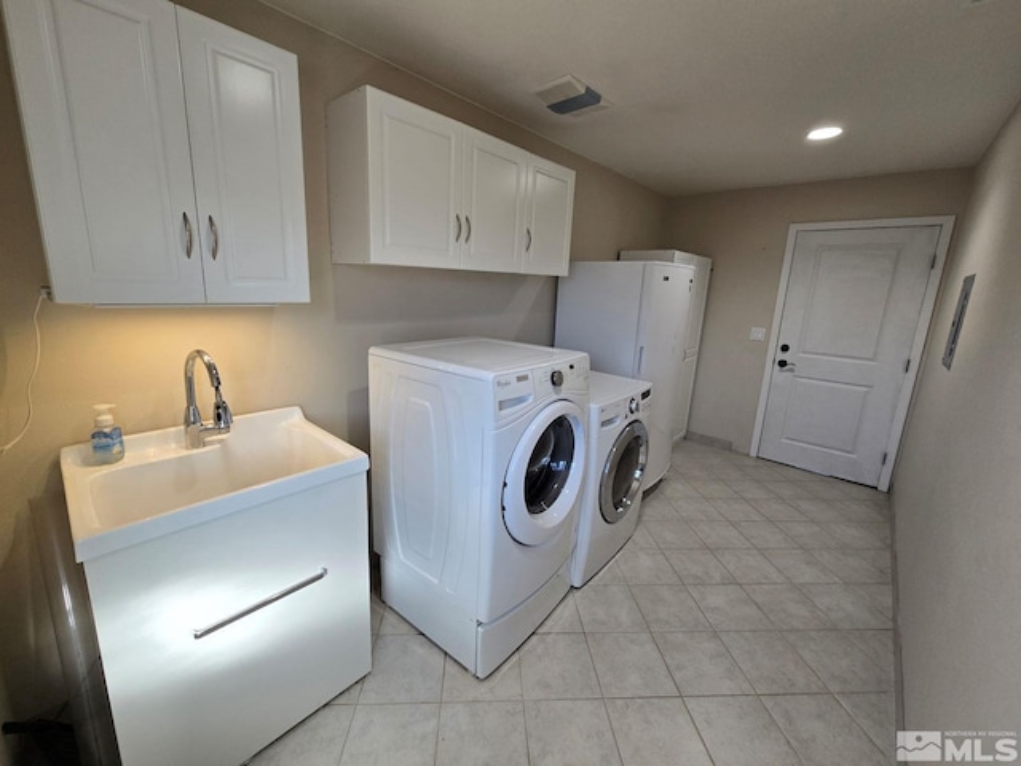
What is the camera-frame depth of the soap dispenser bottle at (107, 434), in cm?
127.0
